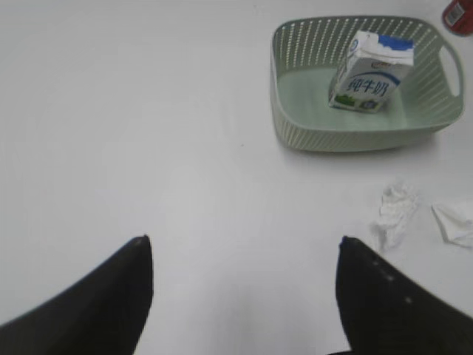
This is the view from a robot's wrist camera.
- The milk, left of the hand or right of it?
- Right.
- from the fingertips, is the basket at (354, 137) under 500 millimeters away
- Yes.
- What is the depth value of the milk?
- 418 millimeters.
- Up or down from the gripper's aim in the wrist cam: how far to the milk?
- Up 27 millimeters.
